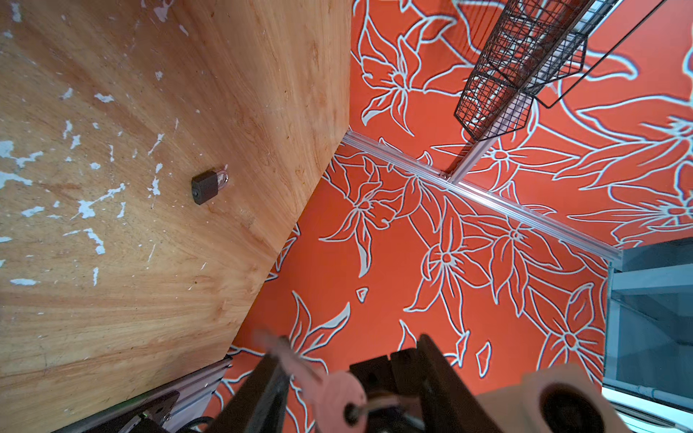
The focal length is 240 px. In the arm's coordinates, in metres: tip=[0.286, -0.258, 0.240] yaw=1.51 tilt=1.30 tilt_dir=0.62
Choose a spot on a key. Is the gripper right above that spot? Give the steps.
Key: at (329, 393)
Going straight down, the gripper lands: left of the picture
Offset right in the picture ≈ -0.008 m, ignoring height (the point only appears right of the landing spot because of the viewpoint)
Offset up in the picture ≈ 0.022 m
Picture right, in the arm's axes = (cos(yaw), sin(yaw)) = (cos(1.51), sin(1.51)) = (0.061, 0.998)
Picture up, in the arm's axes = (-sin(yaw), cos(yaw)) = (-0.998, 0.061)
Move = offset right × picture right + offset up × picture up = -0.008 × (0.061, 0.998) + 0.022 × (-0.998, 0.061) = (-0.022, -0.007) m
Target = tip + move = (0.286, -0.258) + (-0.022, -0.007) = (0.264, -0.265) m
Length of the move = √((-0.022)² + (-0.007)²) = 0.023 m
Lined up (within 0.02 m)? 0.023 ≥ 0.02, so no
